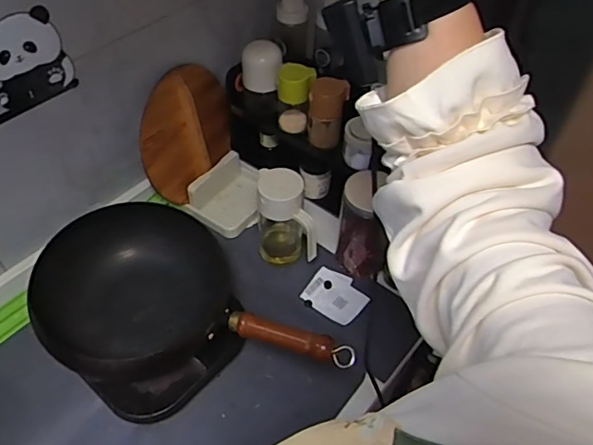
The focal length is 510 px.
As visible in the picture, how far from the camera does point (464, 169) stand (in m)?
0.383

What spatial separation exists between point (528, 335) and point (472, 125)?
0.161 metres

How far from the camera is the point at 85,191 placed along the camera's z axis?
0.912 m

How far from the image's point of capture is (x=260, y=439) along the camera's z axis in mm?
751

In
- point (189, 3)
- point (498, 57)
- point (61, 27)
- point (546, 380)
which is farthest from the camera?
point (189, 3)

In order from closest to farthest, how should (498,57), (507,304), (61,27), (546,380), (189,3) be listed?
1. (546,380)
2. (507,304)
3. (498,57)
4. (61,27)
5. (189,3)

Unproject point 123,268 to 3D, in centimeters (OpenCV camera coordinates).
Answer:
(-27.1, 7.2, 79.5)

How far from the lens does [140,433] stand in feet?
2.451

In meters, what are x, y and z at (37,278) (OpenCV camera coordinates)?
(-0.358, 0.077, 0.699)

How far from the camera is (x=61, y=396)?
2.542 feet

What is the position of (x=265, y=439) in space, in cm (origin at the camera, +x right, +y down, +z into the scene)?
(-4.5, 32.0, 75.2)

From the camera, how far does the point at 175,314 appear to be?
81.4 centimetres

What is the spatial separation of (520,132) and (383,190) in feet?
0.373

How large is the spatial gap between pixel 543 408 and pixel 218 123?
0.912 meters

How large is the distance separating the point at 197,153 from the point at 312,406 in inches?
20.81

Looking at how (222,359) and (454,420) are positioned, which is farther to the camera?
(222,359)

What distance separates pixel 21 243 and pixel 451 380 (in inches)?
31.24

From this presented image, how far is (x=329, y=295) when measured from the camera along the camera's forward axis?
934 mm

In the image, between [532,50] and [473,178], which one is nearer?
[473,178]

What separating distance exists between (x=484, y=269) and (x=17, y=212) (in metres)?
0.778

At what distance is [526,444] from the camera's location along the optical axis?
25.2 centimetres

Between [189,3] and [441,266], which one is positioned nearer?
[441,266]

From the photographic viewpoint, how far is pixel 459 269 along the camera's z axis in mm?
361
